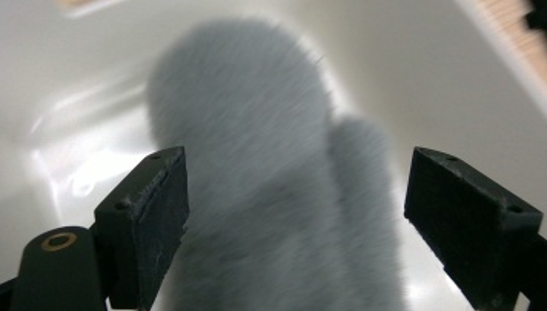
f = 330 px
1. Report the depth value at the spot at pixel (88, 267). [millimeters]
58 millimeters
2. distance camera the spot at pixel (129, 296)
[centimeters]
7.1 centimeters
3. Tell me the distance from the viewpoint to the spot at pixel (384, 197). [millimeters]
207 millimeters
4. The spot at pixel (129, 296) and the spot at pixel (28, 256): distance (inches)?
0.8 inches
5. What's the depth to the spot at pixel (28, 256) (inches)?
2.4 inches
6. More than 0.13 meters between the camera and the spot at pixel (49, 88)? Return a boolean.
True
